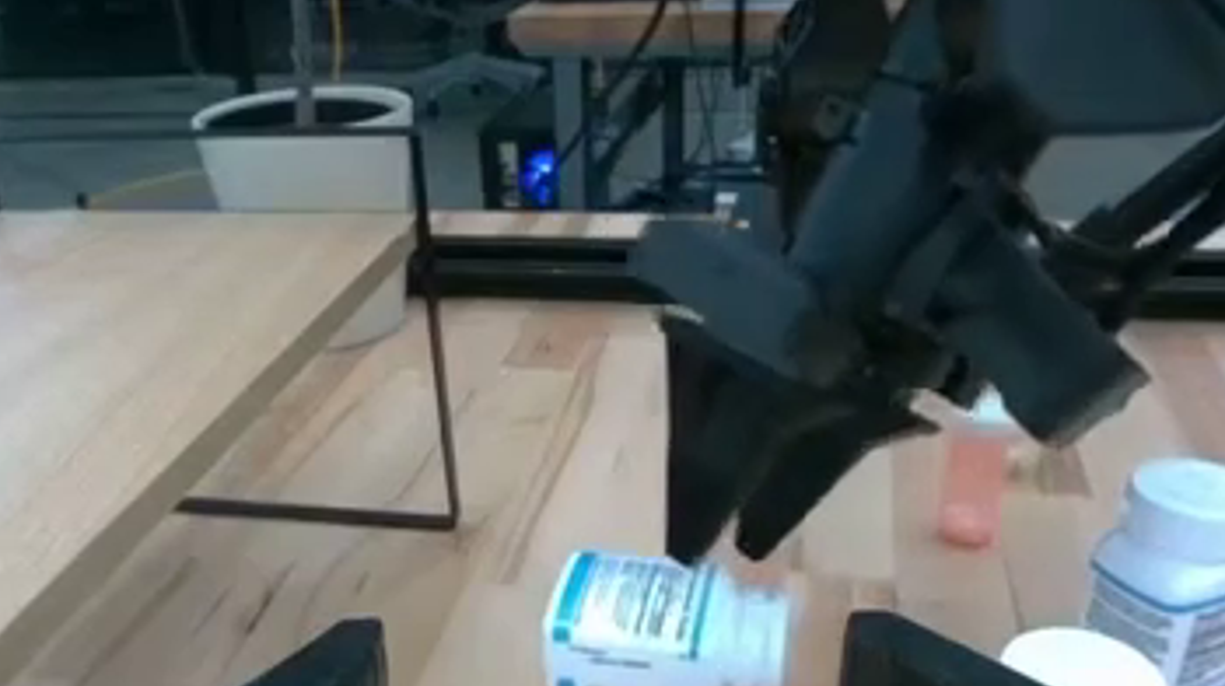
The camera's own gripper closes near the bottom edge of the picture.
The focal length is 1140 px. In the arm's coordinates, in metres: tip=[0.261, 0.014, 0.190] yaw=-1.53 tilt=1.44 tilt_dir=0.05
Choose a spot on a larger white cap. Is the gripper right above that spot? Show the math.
Larger white cap: pixel (1202, 509)
Going straight down, the gripper lands: below the picture
Offset right in the picture: about 0.201 m
Offset up in the picture: about 0.217 m
Picture right, in the arm's axes = (cos(yaw), sin(yaw)) = (cos(-1.53), sin(-1.53)) = (0.041, -0.999)
Picture up, in the arm's axes = (-sin(yaw), cos(yaw)) = (0.999, 0.041)
Move = offset right * picture right + offset up * picture up = 0.201 * (0.041, -0.999) + 0.217 * (0.999, 0.041) = (0.225, -0.192) m
New position = tip + move = (0.261, 0.014) + (0.225, -0.192) = (0.486, -0.178) m
Distance to move = sqrt(0.225^2 + (-0.192)^2) = 0.296 m
Lined up (within 0.02 m)? 0.296 >= 0.02, so no
